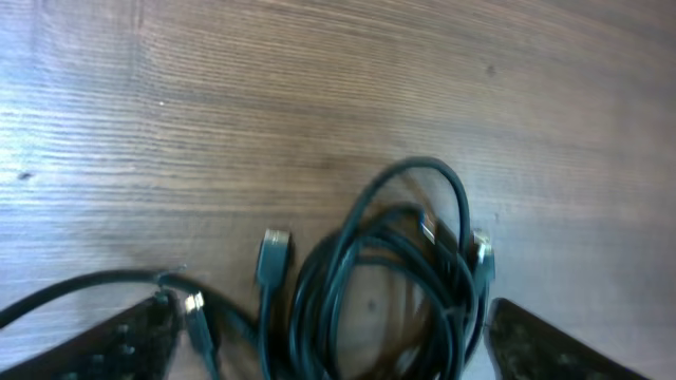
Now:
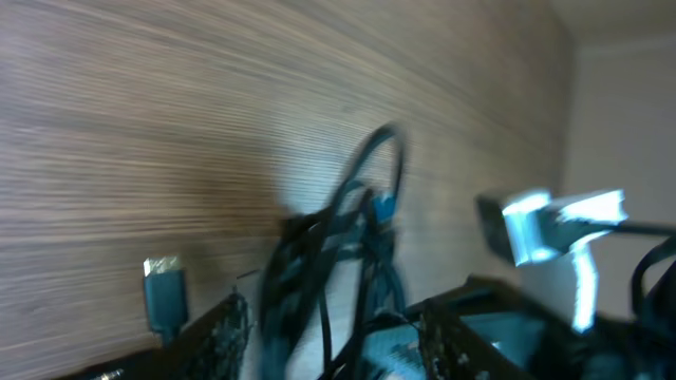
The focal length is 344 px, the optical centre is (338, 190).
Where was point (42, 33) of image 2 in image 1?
[173, 14]
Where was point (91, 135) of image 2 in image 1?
[212, 106]
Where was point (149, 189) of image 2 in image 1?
[265, 161]
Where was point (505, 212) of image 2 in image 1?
moved
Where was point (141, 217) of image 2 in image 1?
[257, 190]
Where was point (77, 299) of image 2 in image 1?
[201, 267]
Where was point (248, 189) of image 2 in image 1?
[369, 164]
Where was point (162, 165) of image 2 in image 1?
[277, 136]
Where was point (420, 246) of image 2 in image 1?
[608, 251]
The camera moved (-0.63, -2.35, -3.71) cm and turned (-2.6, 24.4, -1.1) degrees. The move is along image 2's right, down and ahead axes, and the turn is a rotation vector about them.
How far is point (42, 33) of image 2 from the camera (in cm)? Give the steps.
Same point in image 1: (173, 14)
Lens distortion: small
Corrected for the turn = (173, 14) rotated by (2.6, -24.4, 1.1) degrees = (-78, -90)
Disparity in y = -90 − 33 = -123 px
Pixels from centre = -90 − 190 = -280 px
Depth = (focal length × move down − pixels from centre × move ahead) ÷ disparity = (344 × (-2.35) − (-280) × (-3.71)) ÷ (-123) = (-808.4 − 1038.8) ÷ (-123) = -1847.2 ÷ (-123) = 15.0 cm
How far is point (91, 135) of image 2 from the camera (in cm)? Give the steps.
Same point in image 1: (212, 106)
Lens distortion: small
Corrected for the turn = (212, 106) rotated by (2.6, -24.4, 1.1) degrees = (-2, 54)
Disparity in x = -2 − 91 = -93 px
Pixels from centre = -2 − 338 = -340 px
Depth = (focal length × move right − pixels from centre × move ahead) ÷ disparity = (344 × (-0.63) − (-340) × (-3.71)) ÷ (-93) = (-216.72 − 1261.4) ÷ (-93) = -1478.12 ÷ (-93) = 15.9 cm
